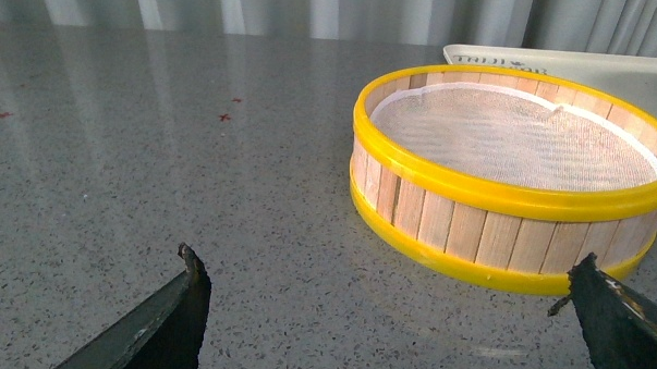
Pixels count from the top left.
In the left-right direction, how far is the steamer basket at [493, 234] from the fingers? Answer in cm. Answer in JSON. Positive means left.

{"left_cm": -7.0}

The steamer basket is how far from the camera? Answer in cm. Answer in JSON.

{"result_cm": 23.6}

